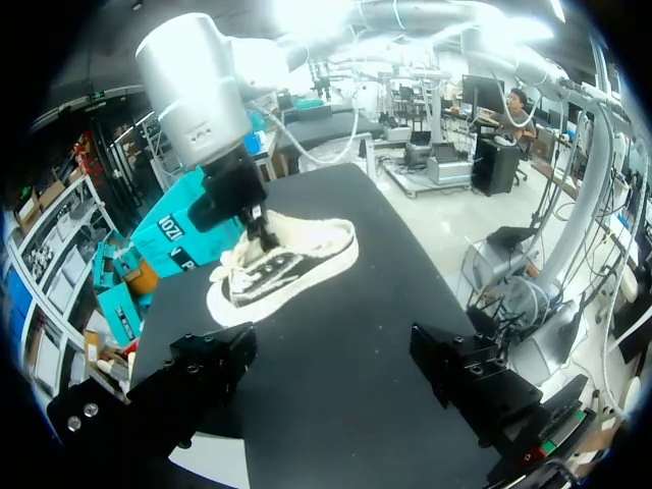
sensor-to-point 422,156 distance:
204.0 cm.
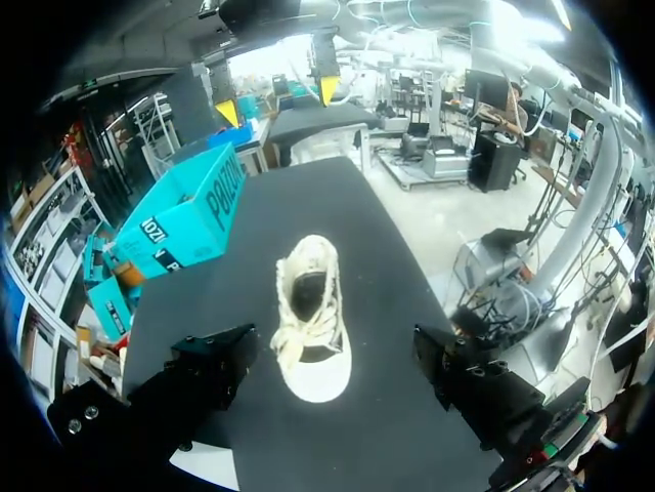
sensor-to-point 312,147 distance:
269.3 cm.
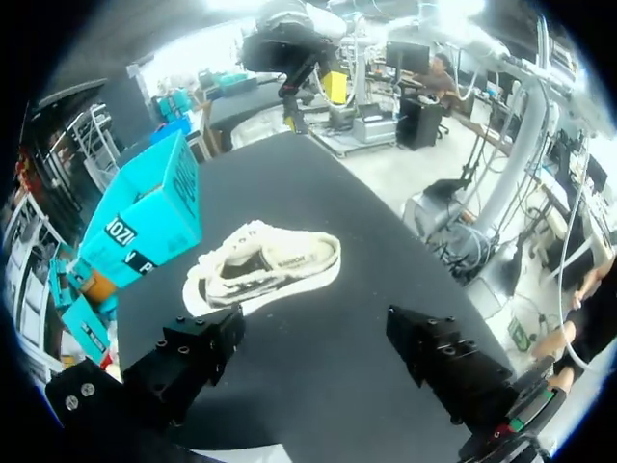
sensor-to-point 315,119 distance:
250.5 cm.
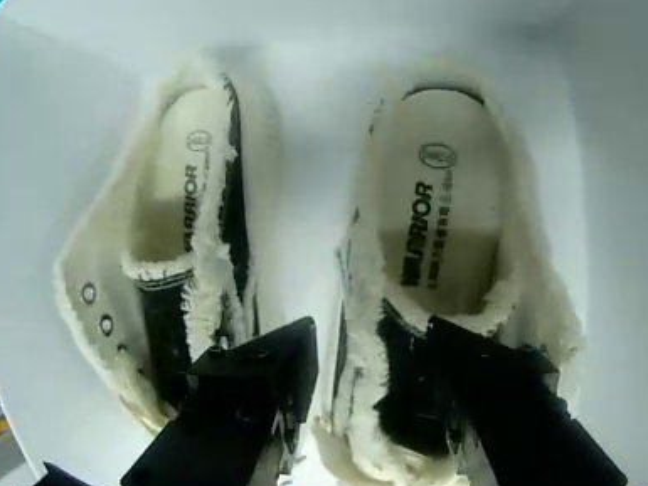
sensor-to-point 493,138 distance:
14.4 cm.
